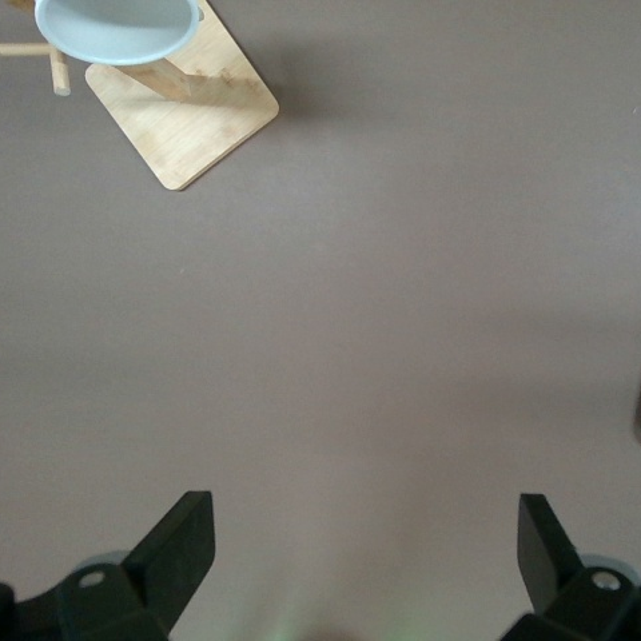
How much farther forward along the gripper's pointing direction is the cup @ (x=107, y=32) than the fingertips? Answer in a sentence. Along the tool axis, the cup @ (x=107, y=32) sits beyond the tool tip by 18.8 cm.
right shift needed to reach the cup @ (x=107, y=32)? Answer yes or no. no
